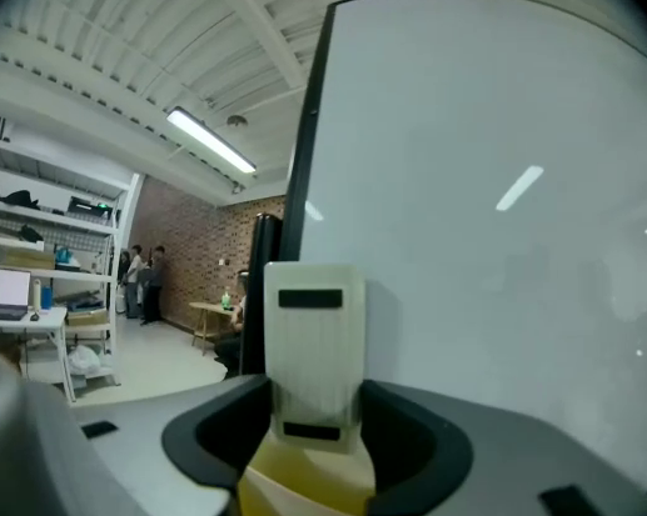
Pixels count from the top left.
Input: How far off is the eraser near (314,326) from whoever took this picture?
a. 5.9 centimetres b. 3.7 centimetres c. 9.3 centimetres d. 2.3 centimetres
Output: c
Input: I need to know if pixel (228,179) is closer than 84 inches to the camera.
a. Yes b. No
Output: b
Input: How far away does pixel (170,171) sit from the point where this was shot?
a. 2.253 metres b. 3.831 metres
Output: a
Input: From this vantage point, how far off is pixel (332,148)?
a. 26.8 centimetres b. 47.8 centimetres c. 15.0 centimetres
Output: c
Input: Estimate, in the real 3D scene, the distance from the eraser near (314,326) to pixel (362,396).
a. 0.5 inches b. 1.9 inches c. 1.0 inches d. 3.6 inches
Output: b
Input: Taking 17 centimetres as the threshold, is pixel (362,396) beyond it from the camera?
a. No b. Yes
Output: a
